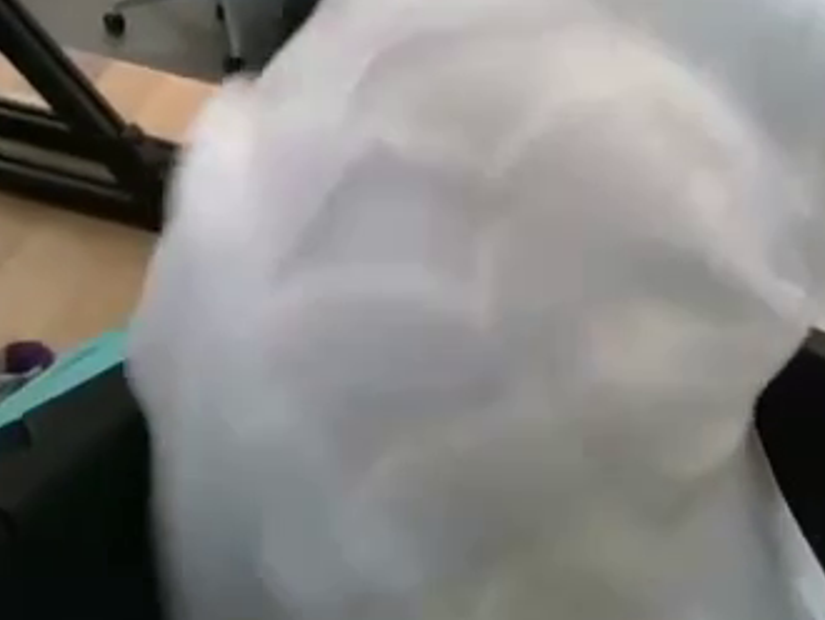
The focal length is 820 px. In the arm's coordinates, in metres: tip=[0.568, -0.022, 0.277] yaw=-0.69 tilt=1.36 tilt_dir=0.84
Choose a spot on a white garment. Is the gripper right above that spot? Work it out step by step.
White garment: pixel (586, 161)
Going straight down, the gripper lands at: (499, 364)
Offset right in the image: about -0.005 m (measured parallel to the ground, though from here the point appears right of the landing spot)
Offset up in the image: about -0.018 m (measured parallel to the ground, though from here the point appears above the landing spot)
Image right, in the arm's axes = (cos(yaw), sin(yaw)) = (cos(-0.69), sin(-0.69)) = (0.771, -0.637)
Image up, in the arm's axes = (-sin(yaw), cos(yaw)) = (0.637, 0.771)
Move = offset right * image right + offset up * image up = -0.005 * (0.771, -0.637) + (-0.018) * (0.637, 0.771) = (-0.015, -0.011) m
Goal = tip + move = (0.568, -0.022) + (-0.015, -0.011) = (0.553, -0.033) m
Distance to move = sqrt((-0.015)^2 + (-0.011)^2) = 0.019 m
Lined up (within 0.02 m)? 0.019 < 0.02, so yes
